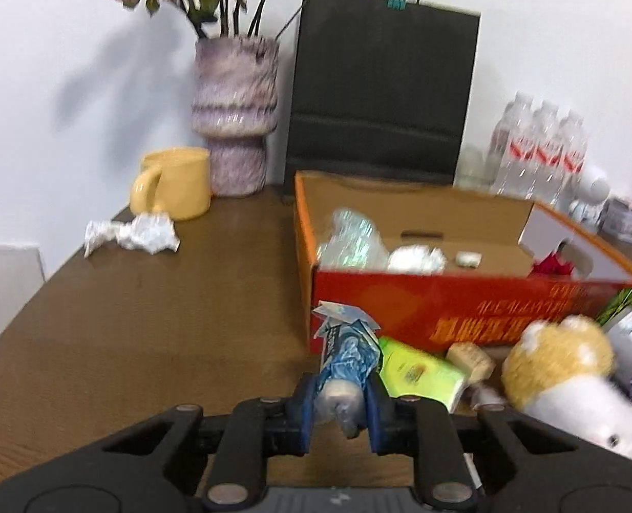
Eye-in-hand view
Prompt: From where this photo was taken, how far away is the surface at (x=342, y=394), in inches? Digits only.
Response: 4.7

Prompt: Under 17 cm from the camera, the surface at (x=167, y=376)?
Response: no

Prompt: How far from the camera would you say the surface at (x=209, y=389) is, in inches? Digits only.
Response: 9.0

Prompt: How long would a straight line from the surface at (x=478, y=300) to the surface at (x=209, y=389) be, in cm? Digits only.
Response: 19.2

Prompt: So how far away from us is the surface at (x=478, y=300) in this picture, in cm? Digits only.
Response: 25.0

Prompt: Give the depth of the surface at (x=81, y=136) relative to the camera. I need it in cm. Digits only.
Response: 62.6

